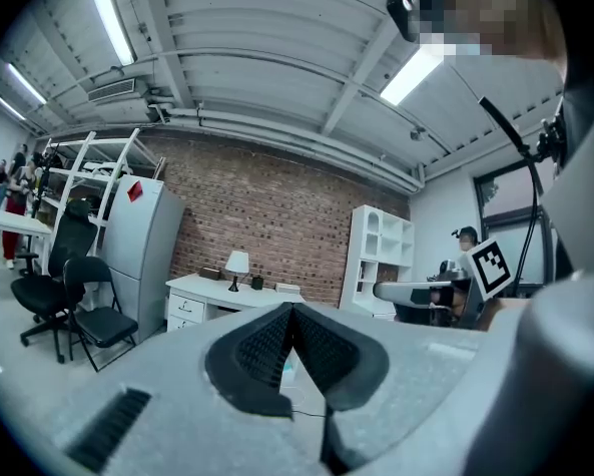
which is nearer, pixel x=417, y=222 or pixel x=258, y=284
pixel x=258, y=284
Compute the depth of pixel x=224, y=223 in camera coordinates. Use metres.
approx. 1.62 m
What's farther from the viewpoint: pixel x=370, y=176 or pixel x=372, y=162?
pixel x=370, y=176
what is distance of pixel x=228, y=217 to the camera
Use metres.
approx. 1.64 m
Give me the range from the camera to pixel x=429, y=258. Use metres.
approx. 1.88 m
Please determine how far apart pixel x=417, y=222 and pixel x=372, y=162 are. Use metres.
approx. 1.35 m
